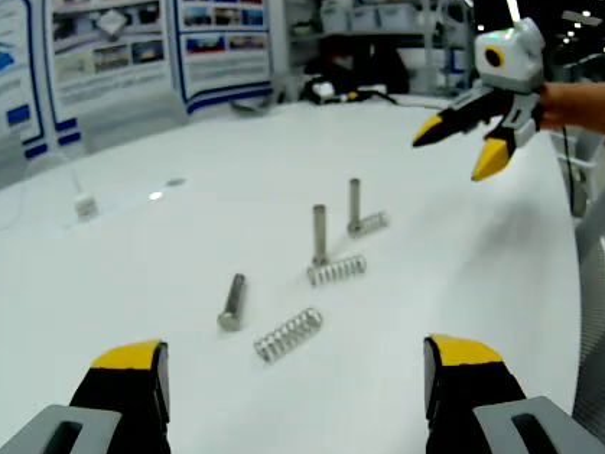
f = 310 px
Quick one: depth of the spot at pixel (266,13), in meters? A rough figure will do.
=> ~2.29 m
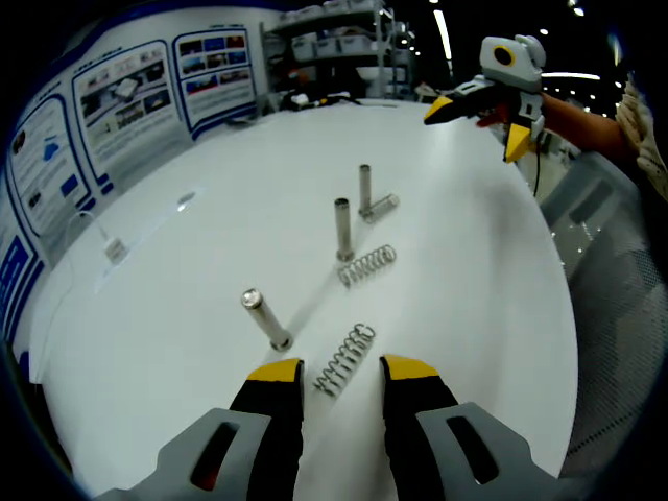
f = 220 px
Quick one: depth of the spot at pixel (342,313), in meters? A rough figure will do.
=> ~0.16 m
